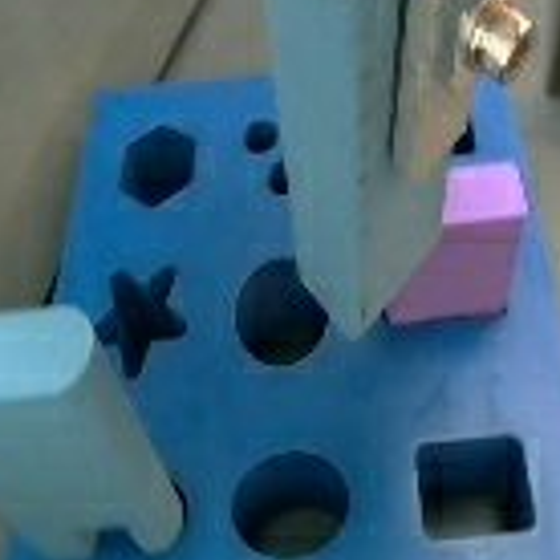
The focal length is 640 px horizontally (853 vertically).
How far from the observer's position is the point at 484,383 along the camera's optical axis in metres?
0.262

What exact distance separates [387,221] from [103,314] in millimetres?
177

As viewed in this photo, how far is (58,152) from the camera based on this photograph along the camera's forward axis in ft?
1.244

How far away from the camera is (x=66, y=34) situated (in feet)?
1.280

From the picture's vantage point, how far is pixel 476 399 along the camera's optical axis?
26.0 centimetres

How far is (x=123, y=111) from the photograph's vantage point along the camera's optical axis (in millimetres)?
356

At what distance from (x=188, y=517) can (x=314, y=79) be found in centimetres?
16.6

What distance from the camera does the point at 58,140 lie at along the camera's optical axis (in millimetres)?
380

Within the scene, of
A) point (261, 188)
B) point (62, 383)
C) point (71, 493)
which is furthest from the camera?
point (261, 188)

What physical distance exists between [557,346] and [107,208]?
22.0 cm

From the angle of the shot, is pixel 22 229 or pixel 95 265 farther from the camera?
pixel 22 229

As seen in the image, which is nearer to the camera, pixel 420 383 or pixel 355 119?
pixel 355 119

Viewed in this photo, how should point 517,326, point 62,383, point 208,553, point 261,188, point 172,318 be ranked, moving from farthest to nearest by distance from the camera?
point 261,188
point 172,318
point 517,326
point 208,553
point 62,383

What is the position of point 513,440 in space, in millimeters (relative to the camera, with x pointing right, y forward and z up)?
(94, 254, -49)

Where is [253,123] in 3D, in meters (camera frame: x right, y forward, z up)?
(-0.014, 0.342, 0.064)

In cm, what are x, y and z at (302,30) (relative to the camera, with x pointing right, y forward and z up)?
(0.4, 12.3, 3.7)

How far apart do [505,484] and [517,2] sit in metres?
0.278

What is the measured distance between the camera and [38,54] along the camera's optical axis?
377mm

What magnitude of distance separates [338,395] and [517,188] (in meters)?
0.097

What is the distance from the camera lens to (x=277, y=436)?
26.5 cm

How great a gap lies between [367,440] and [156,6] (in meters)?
0.287

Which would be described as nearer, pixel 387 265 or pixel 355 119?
pixel 355 119

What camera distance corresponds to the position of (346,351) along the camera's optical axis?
0.277m
